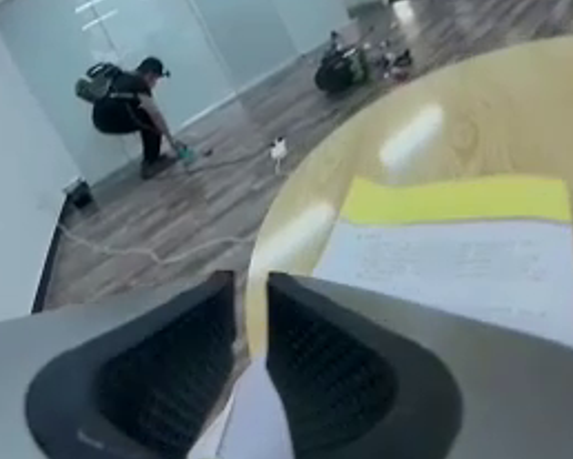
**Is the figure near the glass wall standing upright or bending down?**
Bending down

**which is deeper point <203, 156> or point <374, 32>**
point <374, 32>

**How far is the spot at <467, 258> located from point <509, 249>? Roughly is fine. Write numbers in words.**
three centimetres

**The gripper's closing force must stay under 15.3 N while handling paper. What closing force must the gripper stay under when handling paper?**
The closing force must stay under 15.3 N.

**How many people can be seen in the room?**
There is one person in view.

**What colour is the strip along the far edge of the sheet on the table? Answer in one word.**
Yellow

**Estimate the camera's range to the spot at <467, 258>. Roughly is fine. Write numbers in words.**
twenty-three centimetres

